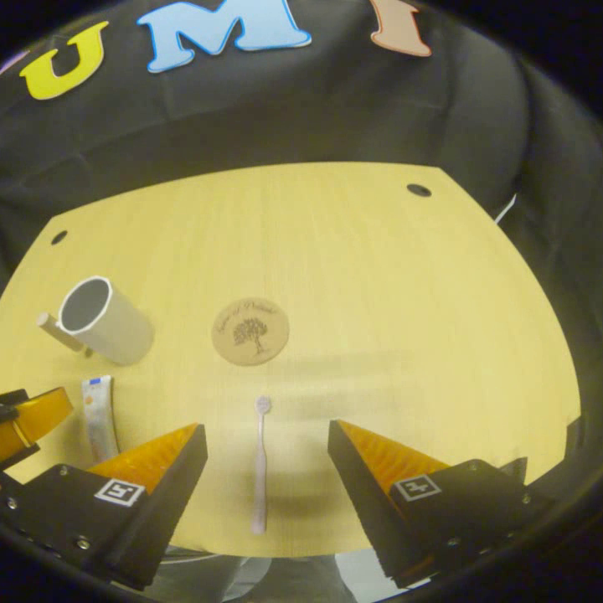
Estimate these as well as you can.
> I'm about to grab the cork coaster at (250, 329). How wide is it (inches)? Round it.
3
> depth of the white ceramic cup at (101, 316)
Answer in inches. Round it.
8
